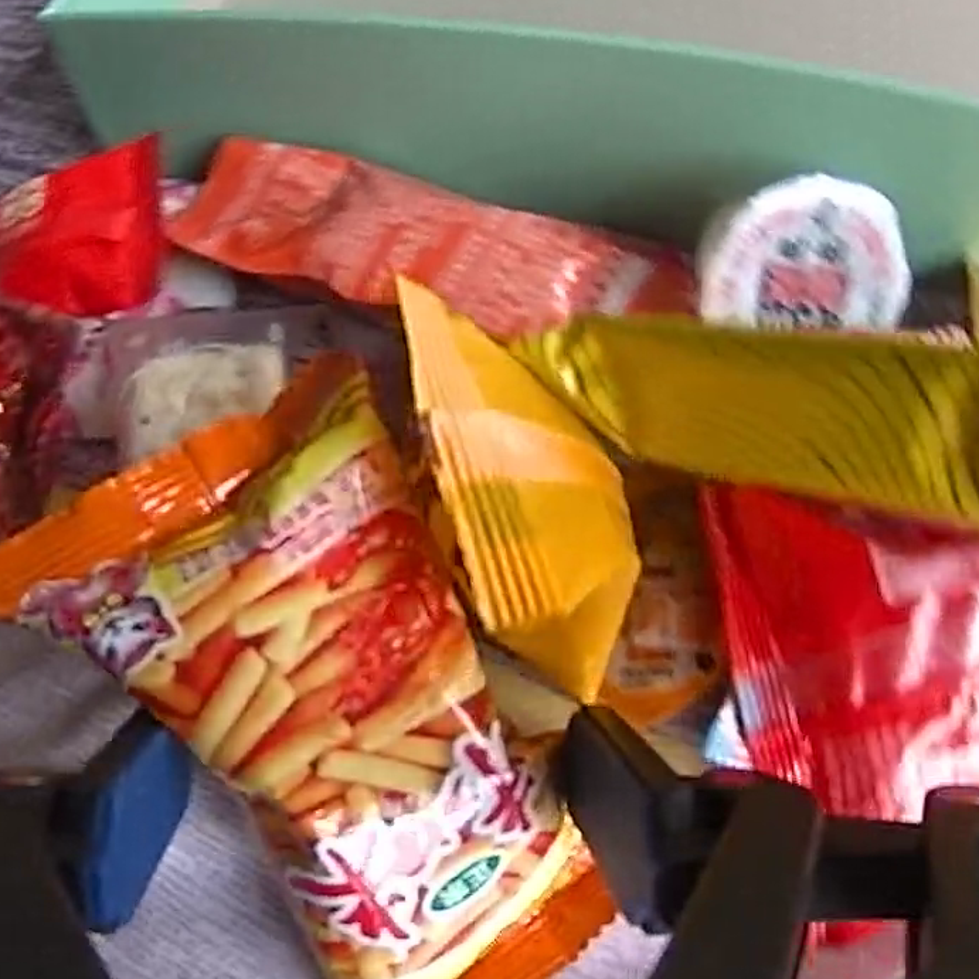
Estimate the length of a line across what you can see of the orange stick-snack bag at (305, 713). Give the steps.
Real size ≈ 6.9 cm
Edge pixels: (197, 525), (458, 977)
Size in the image = √((458 − 197)² + (977 − 525)²) = 522 px
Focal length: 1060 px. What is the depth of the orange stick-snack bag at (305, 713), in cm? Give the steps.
Depth = focal length × real size / size in the image = 1060 × 6.9 / 522 = 14.0 cm
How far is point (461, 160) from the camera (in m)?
0.24
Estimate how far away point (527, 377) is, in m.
0.16
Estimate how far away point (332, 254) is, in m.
0.23
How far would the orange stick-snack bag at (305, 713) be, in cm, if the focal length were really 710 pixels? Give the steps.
Depth = focal length × real size / size in the image = 710 × 6.9 / 522 = 9.4 cm
